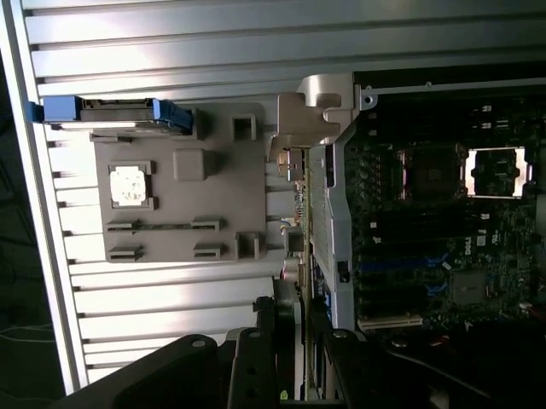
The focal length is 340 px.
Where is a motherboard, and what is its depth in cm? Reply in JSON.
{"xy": [442, 170], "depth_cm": 43.2}
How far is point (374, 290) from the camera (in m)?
0.457
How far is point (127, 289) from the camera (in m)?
0.470
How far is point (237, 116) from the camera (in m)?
0.394
